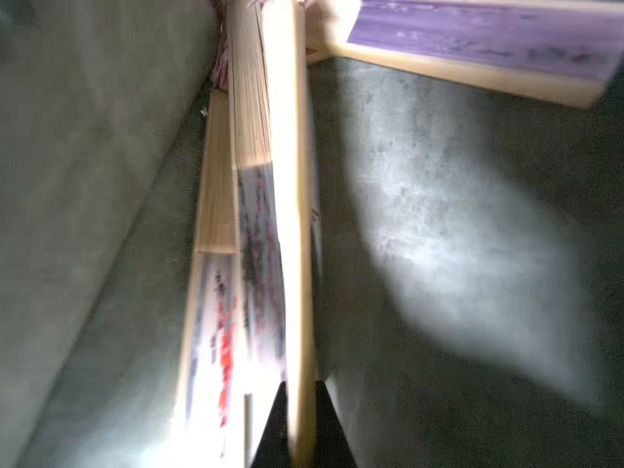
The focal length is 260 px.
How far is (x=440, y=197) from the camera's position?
8.5 centimetres

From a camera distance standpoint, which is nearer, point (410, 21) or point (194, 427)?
point (410, 21)

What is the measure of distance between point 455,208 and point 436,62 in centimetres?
4.3

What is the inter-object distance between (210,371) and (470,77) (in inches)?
5.60

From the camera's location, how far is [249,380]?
10.8cm

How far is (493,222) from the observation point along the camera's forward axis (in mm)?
78

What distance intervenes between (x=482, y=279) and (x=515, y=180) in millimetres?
27

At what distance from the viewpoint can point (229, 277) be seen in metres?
0.12

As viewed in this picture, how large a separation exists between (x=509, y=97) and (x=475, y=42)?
0.68 inches

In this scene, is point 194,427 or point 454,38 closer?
point 454,38

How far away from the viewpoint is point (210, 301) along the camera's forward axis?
0.12 metres

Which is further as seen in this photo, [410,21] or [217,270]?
[217,270]

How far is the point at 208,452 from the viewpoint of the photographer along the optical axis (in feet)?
0.35

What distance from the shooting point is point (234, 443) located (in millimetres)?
105

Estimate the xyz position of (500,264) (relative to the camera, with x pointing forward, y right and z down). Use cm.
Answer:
(7.7, 5.2, 0.8)

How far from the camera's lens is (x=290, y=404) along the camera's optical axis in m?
0.07

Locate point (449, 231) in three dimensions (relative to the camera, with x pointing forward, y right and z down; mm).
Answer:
(84, 42, 0)

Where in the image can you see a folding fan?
(284, 202)
